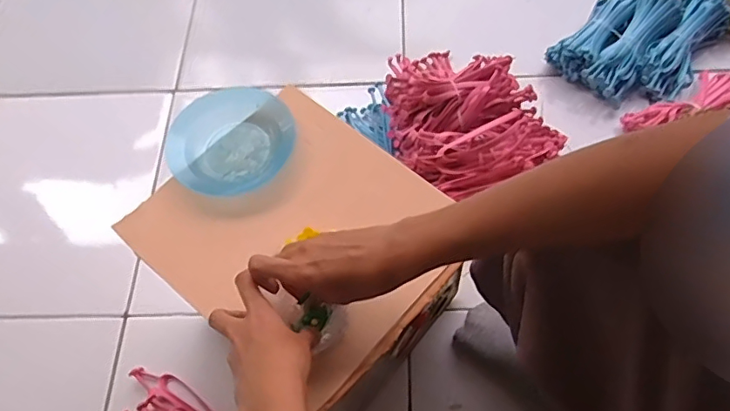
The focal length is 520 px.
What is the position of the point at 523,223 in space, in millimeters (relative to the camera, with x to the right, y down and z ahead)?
(99, 11, 325)

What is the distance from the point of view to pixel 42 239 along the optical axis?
3.065 feet

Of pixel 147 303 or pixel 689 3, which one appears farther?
pixel 689 3

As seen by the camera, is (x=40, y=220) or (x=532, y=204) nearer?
(x=532, y=204)

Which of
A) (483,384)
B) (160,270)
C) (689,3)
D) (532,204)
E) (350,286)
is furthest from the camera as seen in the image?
(689,3)

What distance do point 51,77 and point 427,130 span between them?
2.452 feet

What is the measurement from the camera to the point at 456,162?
0.72 m

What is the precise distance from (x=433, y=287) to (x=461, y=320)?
24.0 centimetres

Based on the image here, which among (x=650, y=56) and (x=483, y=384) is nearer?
(x=483, y=384)

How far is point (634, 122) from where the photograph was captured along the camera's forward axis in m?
0.77

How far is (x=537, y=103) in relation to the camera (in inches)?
29.75

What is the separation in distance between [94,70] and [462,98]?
0.75 metres

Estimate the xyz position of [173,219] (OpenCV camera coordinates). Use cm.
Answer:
(-18.6, 1.4, 52.0)

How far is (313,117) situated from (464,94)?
11.64 inches

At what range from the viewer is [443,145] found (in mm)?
711

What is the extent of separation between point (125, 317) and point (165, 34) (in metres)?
0.65

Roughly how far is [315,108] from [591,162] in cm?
34.1

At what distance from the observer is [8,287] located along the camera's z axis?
0.91 m

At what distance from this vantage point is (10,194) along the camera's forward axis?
2.998 feet

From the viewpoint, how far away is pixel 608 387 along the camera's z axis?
38.8 centimetres

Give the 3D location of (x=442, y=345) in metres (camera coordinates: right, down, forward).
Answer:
(0.102, 0.183, 0.678)

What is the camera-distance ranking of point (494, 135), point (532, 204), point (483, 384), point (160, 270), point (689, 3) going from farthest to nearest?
1. point (689, 3)
2. point (494, 135)
3. point (483, 384)
4. point (160, 270)
5. point (532, 204)

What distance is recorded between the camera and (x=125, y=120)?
0.93 meters
